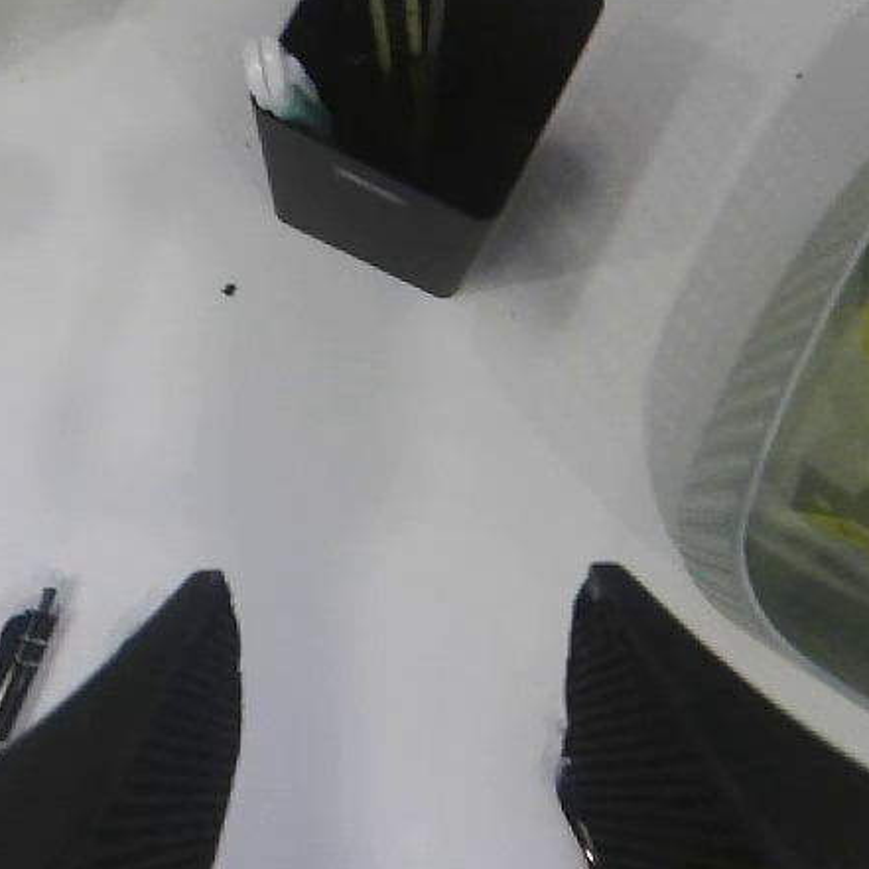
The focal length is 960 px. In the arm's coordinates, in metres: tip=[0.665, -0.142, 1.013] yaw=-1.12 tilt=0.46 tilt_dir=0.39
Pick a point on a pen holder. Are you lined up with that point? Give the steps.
Pen holder: at (404, 192)
Going straight down, the gripper lands at: (367, 485)
Error right in the image ~ 0.009 m
Error up in the image ~ 0.085 m
Image right, in the arm's axes = (cos(yaw), sin(yaw)) = (cos(-1.12), sin(-1.12)) = (0.436, -0.900)
Image up, in the arm's axes = (-sin(yaw), cos(yaw)) = (0.900, 0.436)
Move = error right * image right + error up * image up = 0.009 * (0.436, -0.900) + 0.085 * (0.900, 0.436) = (0.080, 0.029) m
Target = tip + move = (0.665, -0.142) + (0.080, 0.029) = (0.745, -0.113) m
Distance to move = sqrt(0.080**2 + 0.029**2) = 0.085 m
Lined up (within 0.02 m)? 0.085 >= 0.02, so no
